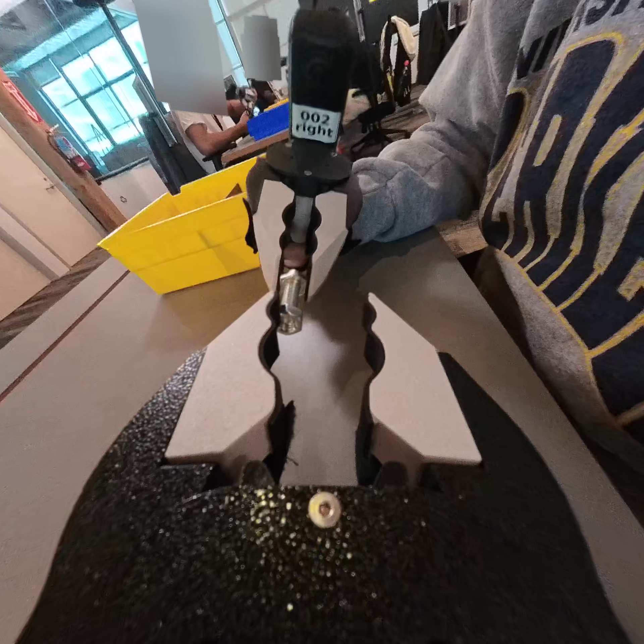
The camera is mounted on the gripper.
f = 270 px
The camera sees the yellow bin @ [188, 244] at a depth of 0.361 m.
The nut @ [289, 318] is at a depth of 0.151 m.
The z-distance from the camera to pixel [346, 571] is 0.043 m.
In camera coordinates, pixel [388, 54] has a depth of 2.478 m.
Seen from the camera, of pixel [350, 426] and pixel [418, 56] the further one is pixel [418, 56].
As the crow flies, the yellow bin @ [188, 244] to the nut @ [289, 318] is 0.283 m.
